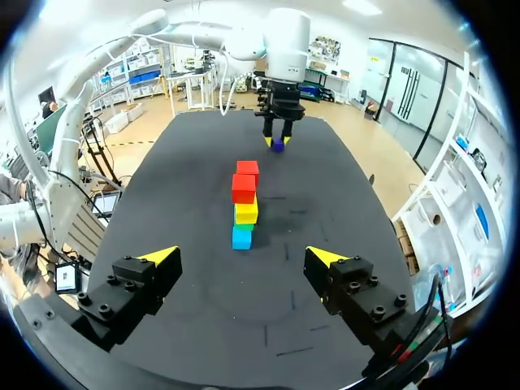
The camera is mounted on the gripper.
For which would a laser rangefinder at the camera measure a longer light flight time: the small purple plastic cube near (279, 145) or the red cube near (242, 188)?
the small purple plastic cube
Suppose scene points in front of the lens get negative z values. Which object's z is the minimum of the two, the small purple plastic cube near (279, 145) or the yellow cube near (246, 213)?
the small purple plastic cube
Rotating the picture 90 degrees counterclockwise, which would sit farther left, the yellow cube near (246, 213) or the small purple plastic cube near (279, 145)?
the small purple plastic cube
